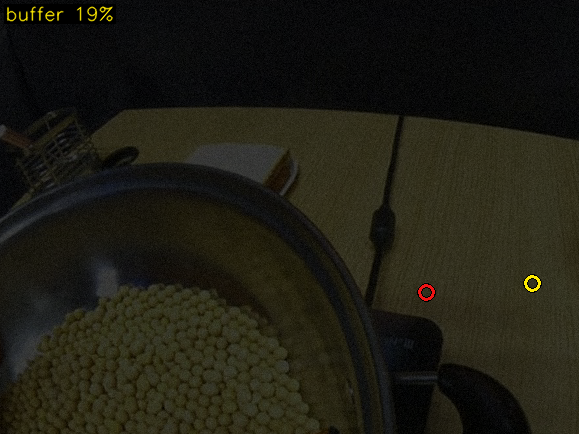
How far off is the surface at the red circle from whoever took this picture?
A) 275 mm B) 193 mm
A)
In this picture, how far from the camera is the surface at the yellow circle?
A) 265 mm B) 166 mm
A)
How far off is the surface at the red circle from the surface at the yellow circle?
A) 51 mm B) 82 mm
B)
